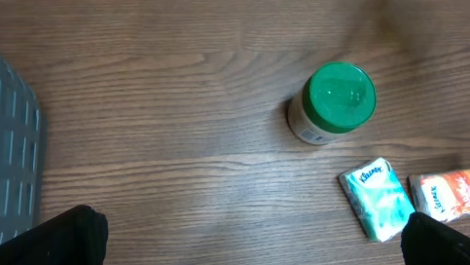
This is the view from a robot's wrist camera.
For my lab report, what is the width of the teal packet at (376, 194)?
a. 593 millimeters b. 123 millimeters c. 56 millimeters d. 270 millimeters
c
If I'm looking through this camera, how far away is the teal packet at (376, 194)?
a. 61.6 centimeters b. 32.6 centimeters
b
